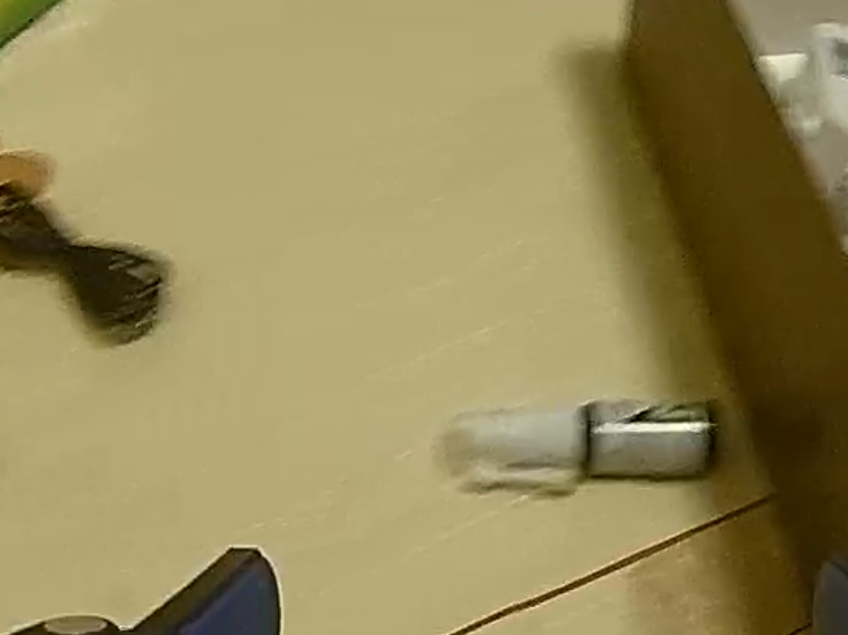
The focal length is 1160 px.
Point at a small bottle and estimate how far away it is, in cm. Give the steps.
Position in the image: (601, 441)
Endpoints: (448, 458), (716, 434)
Size in pixels = √((716 − 448)² + (458 − 434)²) = 269 px
Actual size ≈ 9.1 cm
Depth = focal length × actual size ÷ size in pixels = 1160 × 9.1 ÷ 269 = 39.2 cm
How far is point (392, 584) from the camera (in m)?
0.363
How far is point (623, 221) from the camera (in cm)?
46.1
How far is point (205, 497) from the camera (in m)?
0.376
